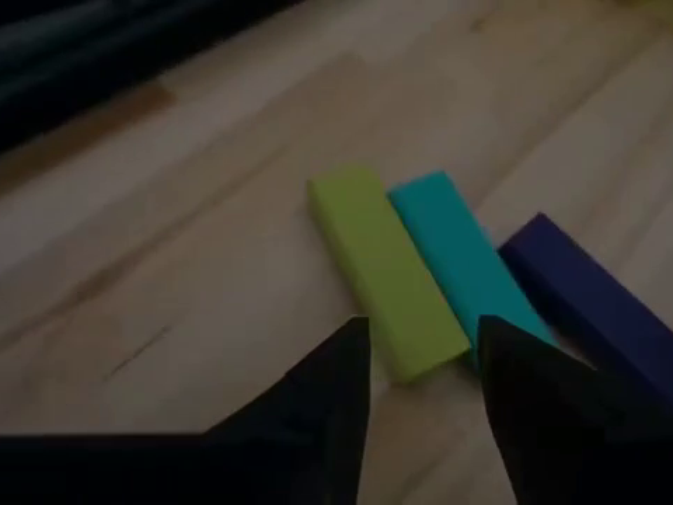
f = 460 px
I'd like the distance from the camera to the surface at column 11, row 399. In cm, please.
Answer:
Close to 14.0 centimeters.
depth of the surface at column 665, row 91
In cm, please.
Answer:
I'd estimate 20.8 centimeters.
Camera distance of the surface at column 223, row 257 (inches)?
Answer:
Approximately 6.4 inches.
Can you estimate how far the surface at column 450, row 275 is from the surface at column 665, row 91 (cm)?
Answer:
Somewhere around 16.5 centimeters.
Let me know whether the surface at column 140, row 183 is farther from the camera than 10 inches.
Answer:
No
